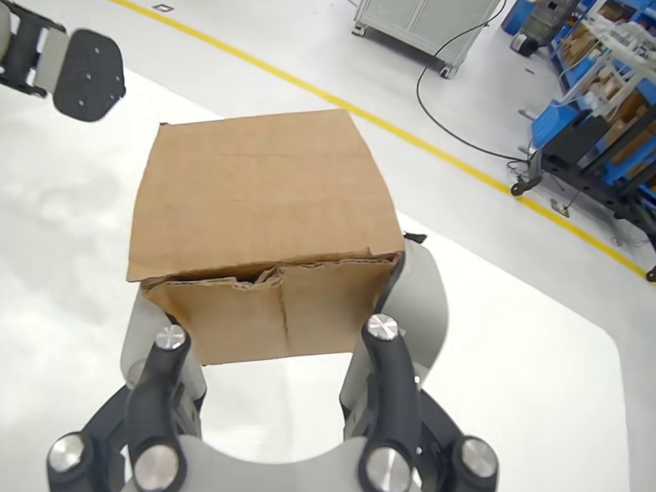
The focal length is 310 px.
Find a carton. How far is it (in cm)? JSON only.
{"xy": [264, 226], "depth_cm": 9.7}
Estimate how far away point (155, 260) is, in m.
0.093
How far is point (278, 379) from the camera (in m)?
0.311
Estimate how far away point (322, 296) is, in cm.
10.3
